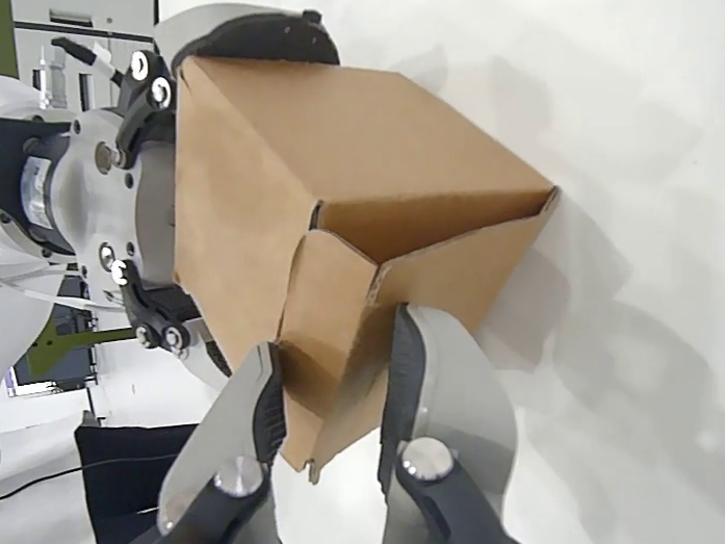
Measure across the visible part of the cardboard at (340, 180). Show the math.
Physical span: about 10.9 cm
Edges: (219, 345), (413, 83)
Span in pixels = sqrt((413 - 219)^2 + (345 - 83)^2) = 326 px
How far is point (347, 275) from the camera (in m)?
0.105
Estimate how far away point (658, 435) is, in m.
0.123
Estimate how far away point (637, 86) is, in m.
0.112
